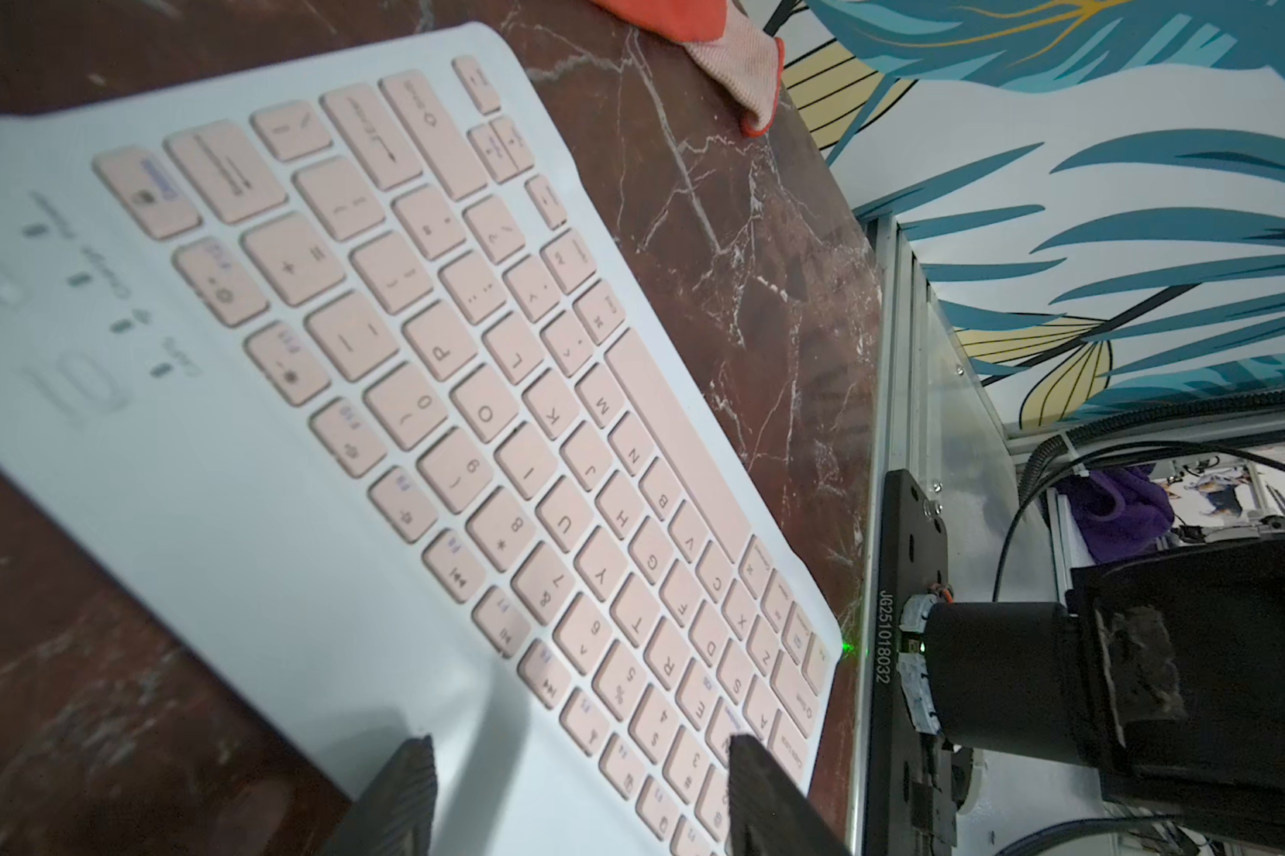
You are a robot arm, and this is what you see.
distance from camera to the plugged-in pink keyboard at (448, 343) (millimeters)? Approx. 124 millimeters
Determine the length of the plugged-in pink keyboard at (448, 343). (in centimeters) Approx. 24.2 centimeters
